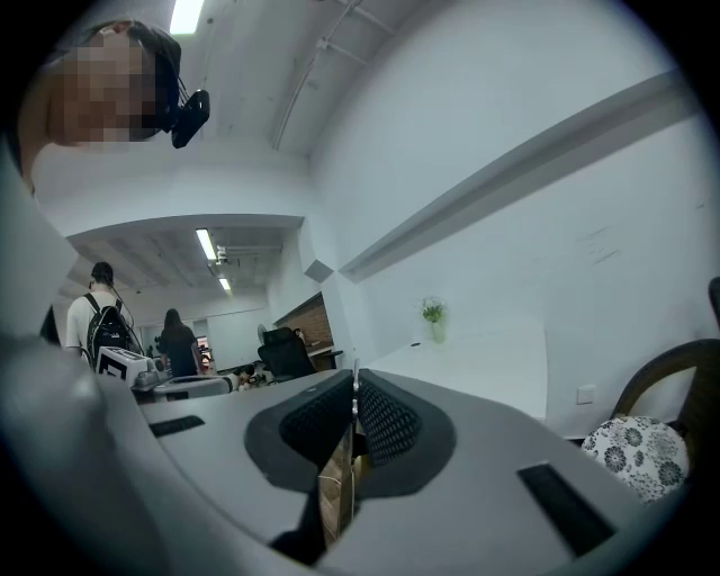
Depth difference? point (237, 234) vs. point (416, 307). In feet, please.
7.2 feet
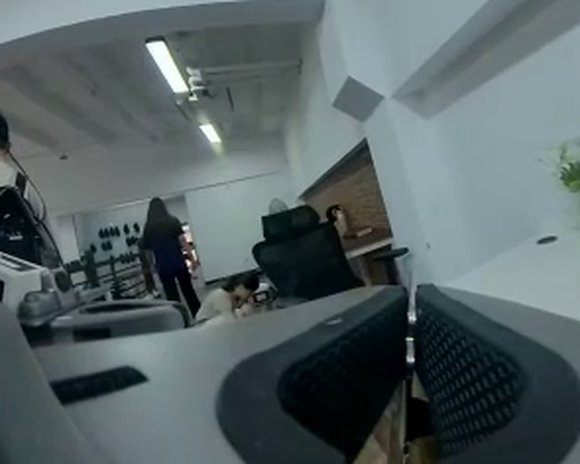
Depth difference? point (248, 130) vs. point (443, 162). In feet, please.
17.1 feet
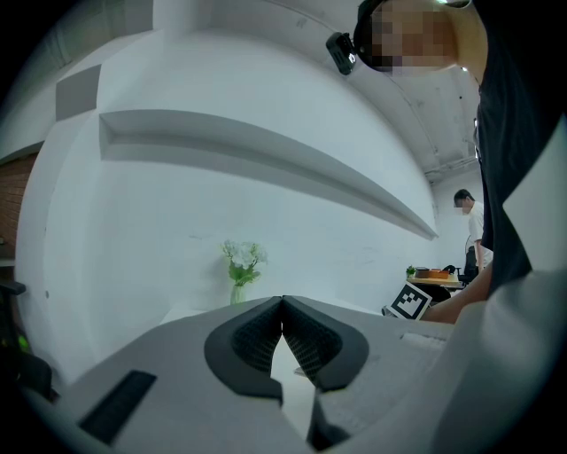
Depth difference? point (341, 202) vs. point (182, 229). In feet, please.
1.2 feet
